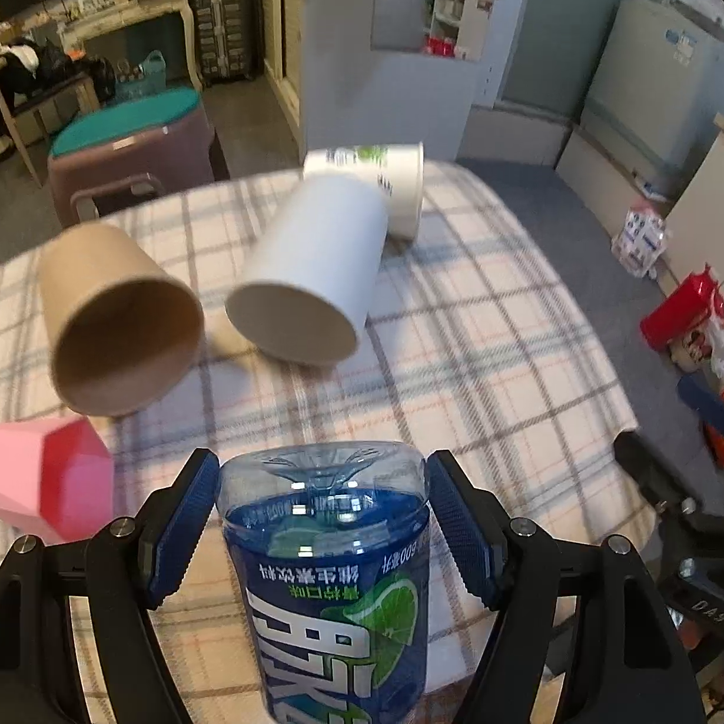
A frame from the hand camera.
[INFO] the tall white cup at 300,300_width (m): 0.063
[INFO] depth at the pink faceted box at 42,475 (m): 0.116
